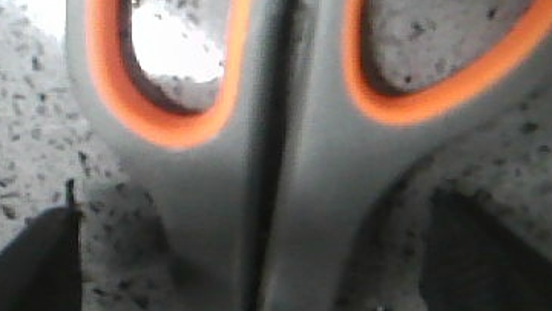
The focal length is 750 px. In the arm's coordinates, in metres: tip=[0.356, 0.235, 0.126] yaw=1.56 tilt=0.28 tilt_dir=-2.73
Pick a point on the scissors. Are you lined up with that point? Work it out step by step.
Scissors: at (264, 192)
Spot straight below the gripper: (264, 252)
Error right in the picture ≈ 0.000 m
Error up in the picture ≈ 0.010 m
Picture right, in the arm's axes = (cos(yaw), sin(yaw)) = (cos(1.56), sin(1.56)) = (0.011, 1.000)
Picture up, in the arm's axes = (-sin(yaw), cos(yaw)) = (-1.000, 0.011)
Move = error right × picture right + error up × picture up = 0.000 × (0.011, 1.000) + 0.010 × (-1.000, 0.011) = (-0.010, 0.000) m
Target = tip + move = (0.356, 0.235) + (-0.010, 0.000) = (0.346, 0.235) m
Length of the move = √((-0.010)² + 0.000²) = 0.010 m
Lined up (within 0.02 m)? 0.010 < 0.02, so yes
